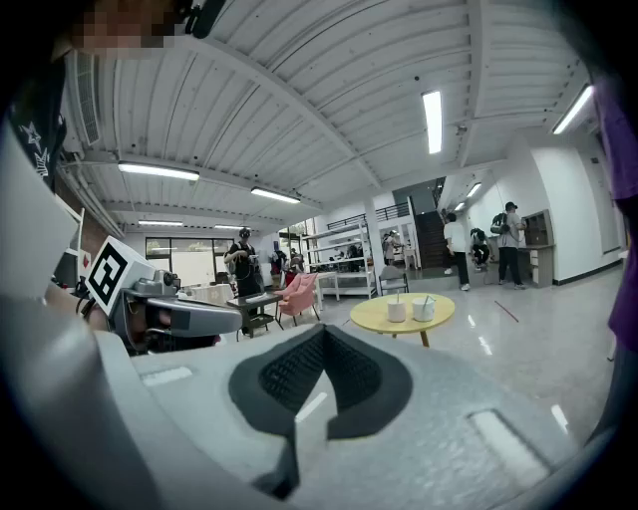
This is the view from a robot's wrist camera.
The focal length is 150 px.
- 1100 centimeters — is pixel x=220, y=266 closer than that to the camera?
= Yep
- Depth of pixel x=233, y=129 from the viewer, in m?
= 1.63
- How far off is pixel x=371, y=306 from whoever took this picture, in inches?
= 38
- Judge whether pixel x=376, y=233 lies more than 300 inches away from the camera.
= Nope
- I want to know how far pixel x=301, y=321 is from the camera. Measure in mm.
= 2836
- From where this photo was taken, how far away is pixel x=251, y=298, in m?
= 2.15
